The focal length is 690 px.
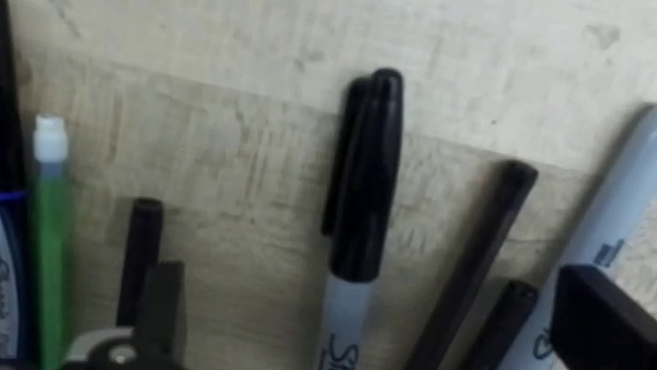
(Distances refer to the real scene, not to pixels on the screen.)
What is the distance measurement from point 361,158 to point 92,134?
0.213 feet

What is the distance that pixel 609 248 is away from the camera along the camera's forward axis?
0.17 meters

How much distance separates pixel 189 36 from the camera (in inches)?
6.17

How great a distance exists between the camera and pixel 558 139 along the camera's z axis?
0.573 feet

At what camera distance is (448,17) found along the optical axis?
0.532ft

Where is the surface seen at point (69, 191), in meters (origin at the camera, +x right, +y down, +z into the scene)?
(-0.064, 0.002, 0.163)

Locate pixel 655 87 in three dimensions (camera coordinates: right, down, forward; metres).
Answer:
(0.075, -0.022, 0.173)

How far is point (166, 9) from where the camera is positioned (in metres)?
0.15

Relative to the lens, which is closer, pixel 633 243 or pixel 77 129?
pixel 77 129

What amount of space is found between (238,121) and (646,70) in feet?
0.31

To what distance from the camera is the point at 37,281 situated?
0.17m

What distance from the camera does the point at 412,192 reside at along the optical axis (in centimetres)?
17.5

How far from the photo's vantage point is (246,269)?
0.582 ft

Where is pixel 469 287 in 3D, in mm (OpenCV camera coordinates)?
(35, 26, 179)

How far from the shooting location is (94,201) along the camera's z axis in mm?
167

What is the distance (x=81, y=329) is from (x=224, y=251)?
1.80 inches

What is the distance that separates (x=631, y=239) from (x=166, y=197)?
0.12 m

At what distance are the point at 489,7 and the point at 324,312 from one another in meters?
0.08

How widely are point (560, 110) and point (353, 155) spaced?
0.167 feet

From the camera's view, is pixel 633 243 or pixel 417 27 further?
pixel 633 243
